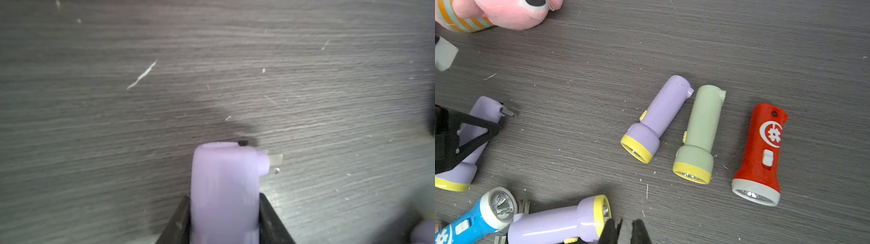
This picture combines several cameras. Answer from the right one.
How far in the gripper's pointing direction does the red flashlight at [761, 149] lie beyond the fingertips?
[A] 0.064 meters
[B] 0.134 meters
B
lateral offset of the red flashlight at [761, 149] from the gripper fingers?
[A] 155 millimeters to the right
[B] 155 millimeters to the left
A
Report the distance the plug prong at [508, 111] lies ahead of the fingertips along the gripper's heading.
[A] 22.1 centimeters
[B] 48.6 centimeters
A
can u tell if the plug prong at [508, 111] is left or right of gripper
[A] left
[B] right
A
